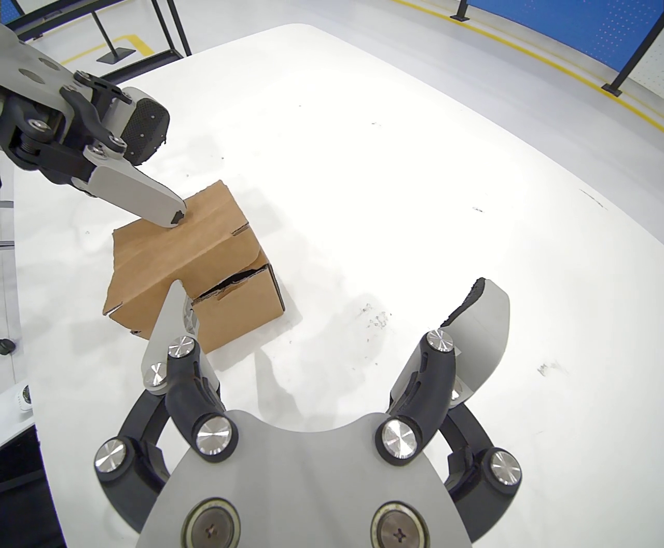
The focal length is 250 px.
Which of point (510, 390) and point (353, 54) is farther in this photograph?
point (353, 54)

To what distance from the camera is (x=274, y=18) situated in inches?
80.58

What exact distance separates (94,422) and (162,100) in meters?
0.450

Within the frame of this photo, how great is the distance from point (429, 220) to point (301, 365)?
18.9 centimetres

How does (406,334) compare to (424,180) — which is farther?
(424,180)

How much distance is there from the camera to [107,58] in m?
2.021

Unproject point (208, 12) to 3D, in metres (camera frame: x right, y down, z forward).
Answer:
(-1.036, -2.528, 2.225)

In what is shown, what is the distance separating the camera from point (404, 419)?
6.0 cm

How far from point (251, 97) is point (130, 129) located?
0.789 feet

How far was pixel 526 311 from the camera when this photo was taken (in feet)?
0.675

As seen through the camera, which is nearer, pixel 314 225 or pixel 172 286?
pixel 172 286

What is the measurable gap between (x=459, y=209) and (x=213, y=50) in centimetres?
55.1

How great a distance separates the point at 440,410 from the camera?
6.3cm

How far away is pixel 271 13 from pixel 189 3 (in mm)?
1076

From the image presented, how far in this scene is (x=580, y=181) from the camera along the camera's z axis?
265 millimetres

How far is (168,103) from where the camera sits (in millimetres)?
384

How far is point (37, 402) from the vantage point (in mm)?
195

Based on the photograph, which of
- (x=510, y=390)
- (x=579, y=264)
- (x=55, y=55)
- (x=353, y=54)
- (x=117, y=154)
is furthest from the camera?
(x=55, y=55)

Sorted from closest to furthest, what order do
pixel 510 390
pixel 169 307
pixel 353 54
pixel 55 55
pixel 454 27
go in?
1. pixel 169 307
2. pixel 510 390
3. pixel 353 54
4. pixel 454 27
5. pixel 55 55

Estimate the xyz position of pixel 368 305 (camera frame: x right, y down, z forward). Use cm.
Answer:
(4.4, 2.9, 21.7)

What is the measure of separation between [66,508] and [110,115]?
0.943 feet

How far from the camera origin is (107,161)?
127mm

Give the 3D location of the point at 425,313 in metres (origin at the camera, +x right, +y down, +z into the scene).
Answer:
(0.093, 0.036, 0.211)
